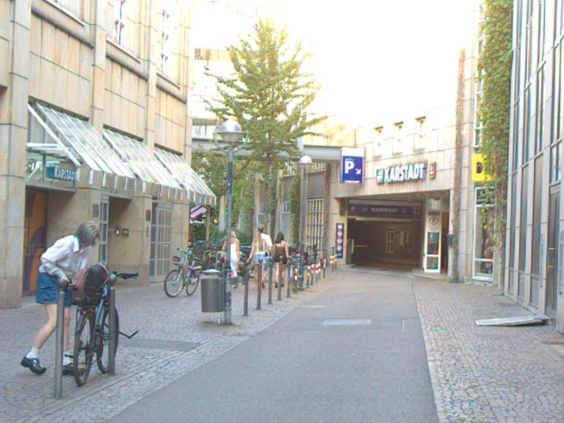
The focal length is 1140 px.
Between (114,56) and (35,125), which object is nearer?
(35,125)

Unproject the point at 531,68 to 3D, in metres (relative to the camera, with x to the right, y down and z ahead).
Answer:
(5.72, -3.13, 26.13)

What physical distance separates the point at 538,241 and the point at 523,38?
5.86m

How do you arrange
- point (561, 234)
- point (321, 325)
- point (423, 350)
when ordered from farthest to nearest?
point (321, 325) > point (561, 234) > point (423, 350)

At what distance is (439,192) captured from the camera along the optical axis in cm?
4462

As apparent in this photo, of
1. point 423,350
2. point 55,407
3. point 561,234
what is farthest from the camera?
point 561,234

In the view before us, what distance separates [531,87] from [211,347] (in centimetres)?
1243

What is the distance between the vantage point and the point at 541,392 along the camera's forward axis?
1123 centimetres

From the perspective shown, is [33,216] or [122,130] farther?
[122,130]

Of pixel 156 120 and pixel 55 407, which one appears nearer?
pixel 55 407

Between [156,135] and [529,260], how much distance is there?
1219 cm

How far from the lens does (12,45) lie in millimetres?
21000

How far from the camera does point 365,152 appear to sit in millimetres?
51158

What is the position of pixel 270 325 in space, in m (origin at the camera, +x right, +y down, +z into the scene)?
(-0.21, 1.98, 20.67)

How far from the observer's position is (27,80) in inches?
853

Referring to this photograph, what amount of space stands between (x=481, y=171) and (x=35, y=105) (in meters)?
16.6

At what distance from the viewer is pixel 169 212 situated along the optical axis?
35916 mm

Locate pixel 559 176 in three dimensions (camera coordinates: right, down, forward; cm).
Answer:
(490, -60, 2009)

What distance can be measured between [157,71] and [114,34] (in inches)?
140

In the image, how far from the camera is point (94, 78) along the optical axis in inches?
1031

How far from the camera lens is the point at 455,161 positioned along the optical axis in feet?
135

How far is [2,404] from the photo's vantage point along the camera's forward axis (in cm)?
998

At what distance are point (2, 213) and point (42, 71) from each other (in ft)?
10.7
